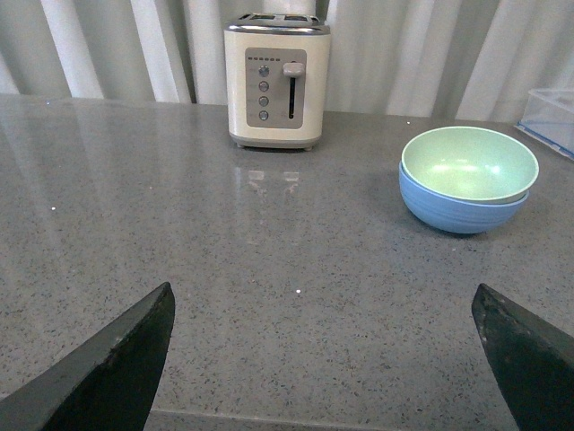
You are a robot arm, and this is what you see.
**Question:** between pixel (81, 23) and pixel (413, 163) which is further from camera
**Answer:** pixel (81, 23)

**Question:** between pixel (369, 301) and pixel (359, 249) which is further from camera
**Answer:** pixel (359, 249)

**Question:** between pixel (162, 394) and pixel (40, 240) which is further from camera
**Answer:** pixel (40, 240)

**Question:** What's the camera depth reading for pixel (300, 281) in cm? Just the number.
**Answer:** 32.3

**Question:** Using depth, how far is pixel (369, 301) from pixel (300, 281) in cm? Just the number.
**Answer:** 6.2

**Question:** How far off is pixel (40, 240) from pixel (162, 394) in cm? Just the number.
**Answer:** 23.7

